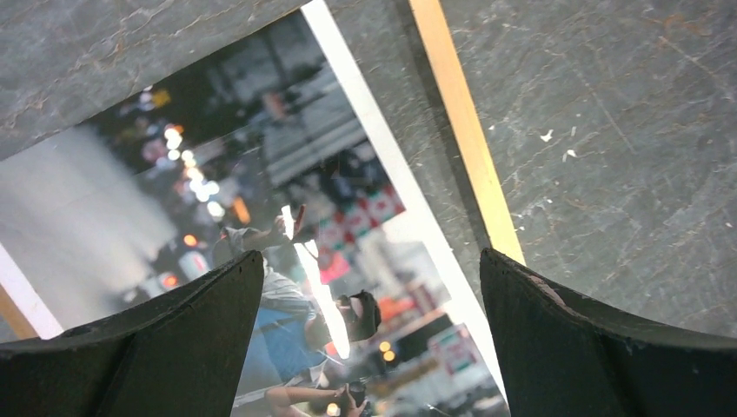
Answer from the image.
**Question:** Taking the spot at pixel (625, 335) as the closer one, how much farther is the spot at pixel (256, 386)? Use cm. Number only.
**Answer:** 22.7

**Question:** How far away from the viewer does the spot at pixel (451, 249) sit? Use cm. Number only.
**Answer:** 30.0

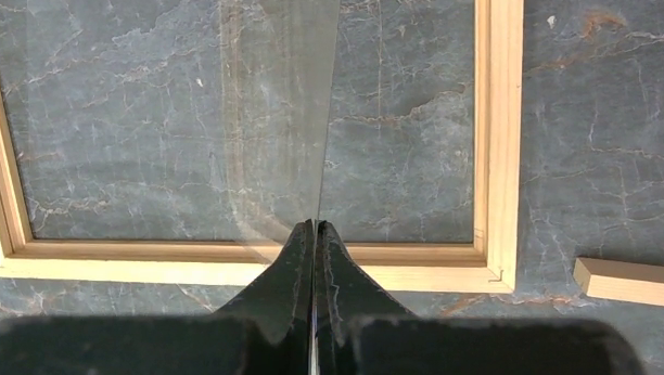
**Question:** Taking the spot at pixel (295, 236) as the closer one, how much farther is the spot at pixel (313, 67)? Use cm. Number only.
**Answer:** 13.8

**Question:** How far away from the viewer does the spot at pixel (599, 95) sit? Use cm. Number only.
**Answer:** 23.6

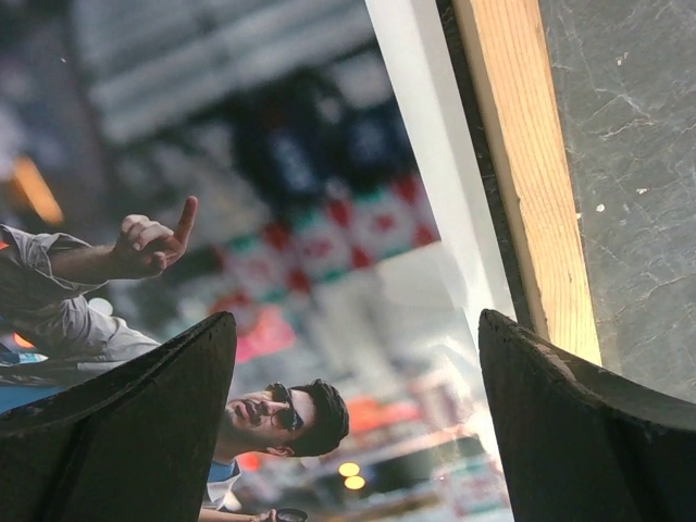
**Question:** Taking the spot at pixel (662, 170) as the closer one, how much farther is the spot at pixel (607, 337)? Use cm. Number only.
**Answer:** 2.9

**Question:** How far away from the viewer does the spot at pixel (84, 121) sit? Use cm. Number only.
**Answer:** 13.2

